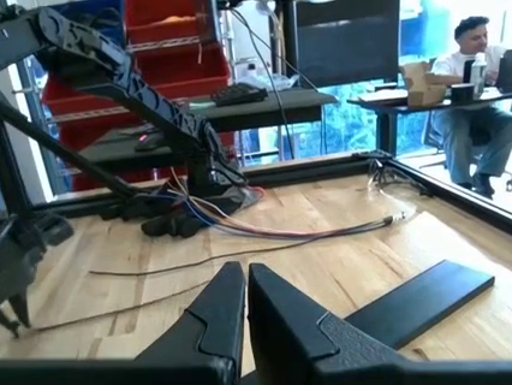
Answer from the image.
how far do I still have to push forward to be even with the black strip at (417, 304)
Give it in meters. Reply in plain English.

0.214 m or so.

Is the black strip at (417, 304) further left than the gripper is? (Y/N)

N

As seen by the hand camera, should the hand move up or down to line up on the black strip at (417, 304)? Reply in plain English.

It's down.

